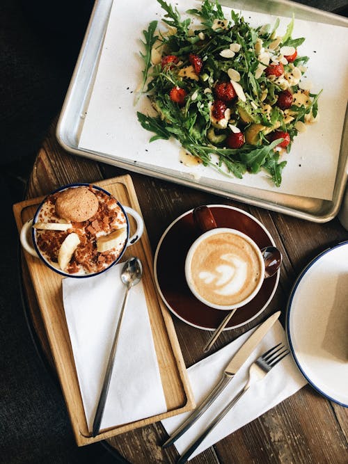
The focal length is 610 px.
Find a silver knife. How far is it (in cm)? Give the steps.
Pixel: (226, 376)
Opposite edges: (165, 447), (279, 311)
Size in pixels = √((279 − 165)² + (447 − 311)²) = 177 px
Actual size ≈ 21.7 cm
Depth = focal length × actual size ÷ size in pixels = 610 × 21.7 ÷ 177 = 74.8 cm
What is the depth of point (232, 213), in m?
0.747
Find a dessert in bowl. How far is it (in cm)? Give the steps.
Pixel: (81, 231)
Opposite edges: (21, 238), (142, 222)
Size in pixels = √((142 − 21)² + (238 − 222)²) = 122 px
Actual size ≈ 13.8 cm
Depth = focal length × actual size ÷ size in pixels = 610 × 13.8 ÷ 122 = 69.0 cm
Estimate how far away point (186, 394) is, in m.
0.731
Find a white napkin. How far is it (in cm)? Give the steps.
Pixel: (97, 344)
Opposite edges: (93, 277), (133, 420)
Size in pixels = √((133 − 93)² + (420 − 277)²) = 148 px
Actual size ≈ 17.8 cm
Depth = focal length × actual size ÷ size in pixels = 610 × 17.8 ÷ 148 = 73.4 cm
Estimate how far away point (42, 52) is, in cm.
93.7
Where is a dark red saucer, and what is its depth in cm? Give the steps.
Pixel: (176, 268)
Opposite edges: (188, 323), (226, 206)
Size in pixels = √((226 − 188)² + (323 − 206)²) = 123 px
Actual size ≈ 15.0 cm
Depth = focal length × actual size ÷ size in pixels = 610 × 15.0 ÷ 123 = 74.4 cm
